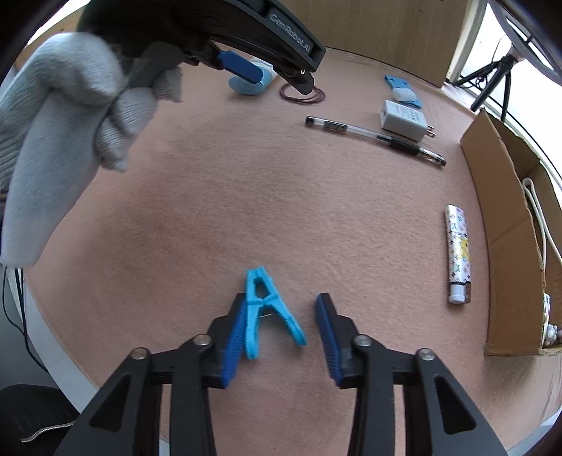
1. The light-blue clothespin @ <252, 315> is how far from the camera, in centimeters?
11.3 centimeters
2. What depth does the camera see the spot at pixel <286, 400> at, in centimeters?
11.0 centimeters
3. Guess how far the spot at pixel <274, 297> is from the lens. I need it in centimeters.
11.9 centimeters
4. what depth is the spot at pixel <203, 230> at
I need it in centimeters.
14.9 centimeters
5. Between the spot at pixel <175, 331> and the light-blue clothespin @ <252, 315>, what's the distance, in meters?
0.060 meters
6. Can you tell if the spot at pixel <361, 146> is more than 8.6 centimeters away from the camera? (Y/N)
Y
